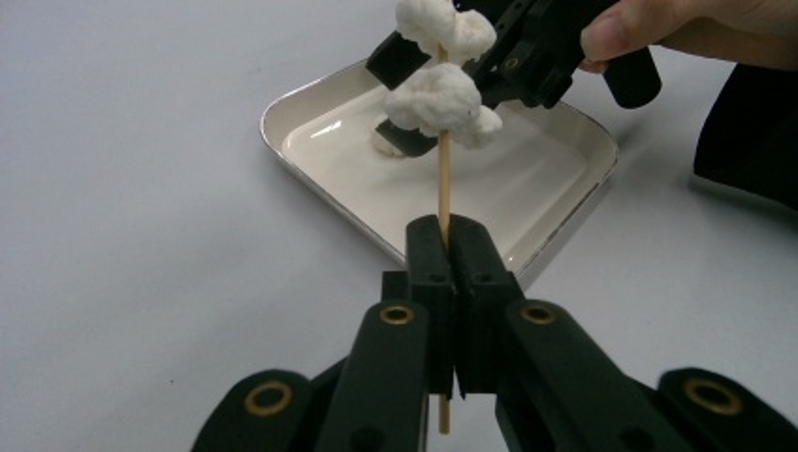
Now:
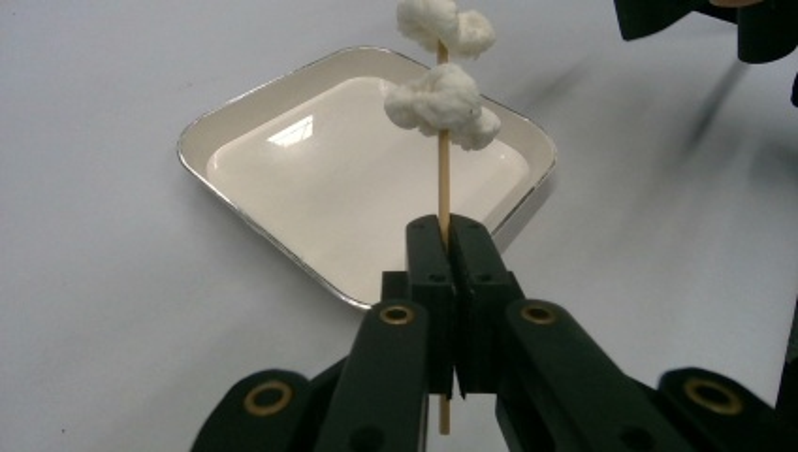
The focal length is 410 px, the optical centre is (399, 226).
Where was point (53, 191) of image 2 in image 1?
[144, 159]
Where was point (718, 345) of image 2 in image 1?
[778, 348]
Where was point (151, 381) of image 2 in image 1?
[239, 336]
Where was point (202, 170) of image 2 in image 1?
[279, 148]
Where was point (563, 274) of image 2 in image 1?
[622, 268]
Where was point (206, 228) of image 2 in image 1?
[283, 202]
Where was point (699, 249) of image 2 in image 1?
[758, 254]
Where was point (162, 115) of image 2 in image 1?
[238, 96]
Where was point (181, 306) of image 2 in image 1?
[263, 271]
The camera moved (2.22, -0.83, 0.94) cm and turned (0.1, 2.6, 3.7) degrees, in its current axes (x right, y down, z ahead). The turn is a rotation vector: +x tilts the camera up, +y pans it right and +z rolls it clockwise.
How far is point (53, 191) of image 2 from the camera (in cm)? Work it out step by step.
Match in image 1: (144, 159)
Lens distortion: small
With the camera's turn undone = (144, 159) rotated by (-0.1, -2.6, -3.7) degrees = (114, 175)
Parallax in x = 114 - 53 = 61 px
Pixels from centre = 114 - 399 = -285 px
Depth = (focal length * move right - pixels from centre * move ahead) / parallax = (410 * 2.22 - (-285) * 0.94) / 61 = (910.2 - (-267.9)) / 61 = 1178.1 / 61 = 19.3 cm
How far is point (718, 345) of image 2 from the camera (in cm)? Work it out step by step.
Match in image 1: (778, 348)
Lens distortion: small
With the camera's turn undone = (778, 348) rotated by (-0.1, -2.6, -3.7) degrees = (752, 321)
Parallax in x = 752 - 718 = 34 px
Pixels from centre = 752 - 399 = 353 px
Depth = (focal length * move right - pixels from centre * move ahead) / parallax = (410 * 2.22 - 353 * 0.94) / 34 = (910.2 - 331.82) / 34 = 578.38 / 34 = 17.0 cm
